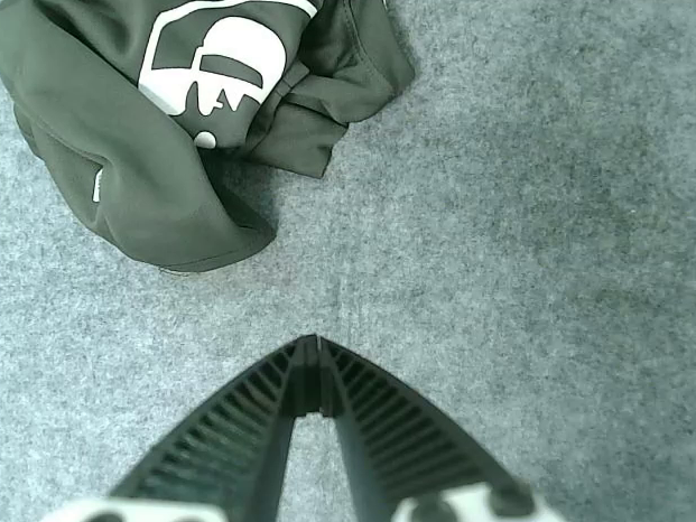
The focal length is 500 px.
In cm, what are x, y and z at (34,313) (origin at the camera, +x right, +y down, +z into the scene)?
(-17.9, 3.0, 29.0)

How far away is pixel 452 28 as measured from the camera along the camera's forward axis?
0.843ft

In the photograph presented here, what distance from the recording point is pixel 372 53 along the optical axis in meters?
0.248

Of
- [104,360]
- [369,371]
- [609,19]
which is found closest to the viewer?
[369,371]

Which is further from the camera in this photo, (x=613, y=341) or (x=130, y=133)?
(x=613, y=341)

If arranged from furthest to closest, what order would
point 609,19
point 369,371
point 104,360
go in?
point 104,360, point 609,19, point 369,371

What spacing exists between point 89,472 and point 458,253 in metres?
0.239

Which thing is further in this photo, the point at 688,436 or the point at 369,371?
the point at 688,436

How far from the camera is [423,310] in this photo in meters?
0.262

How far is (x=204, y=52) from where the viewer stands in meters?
0.223

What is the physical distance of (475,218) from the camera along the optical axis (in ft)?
0.844

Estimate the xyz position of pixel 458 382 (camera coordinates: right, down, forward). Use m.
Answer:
(0.057, 0.063, 0.261)

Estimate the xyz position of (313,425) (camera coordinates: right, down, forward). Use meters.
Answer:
(-0.019, 0.088, 0.271)

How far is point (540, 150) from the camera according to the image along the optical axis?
253 mm

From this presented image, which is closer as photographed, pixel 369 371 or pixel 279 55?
pixel 369 371

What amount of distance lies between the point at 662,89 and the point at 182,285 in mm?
264

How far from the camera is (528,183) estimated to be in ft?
0.834

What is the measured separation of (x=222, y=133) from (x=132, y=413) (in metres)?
0.165

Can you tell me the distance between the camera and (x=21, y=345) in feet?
0.955

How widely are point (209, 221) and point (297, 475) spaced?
0.474 ft

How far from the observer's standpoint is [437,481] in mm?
80

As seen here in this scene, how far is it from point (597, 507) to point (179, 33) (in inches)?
11.88

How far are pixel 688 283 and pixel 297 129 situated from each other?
8.14 inches
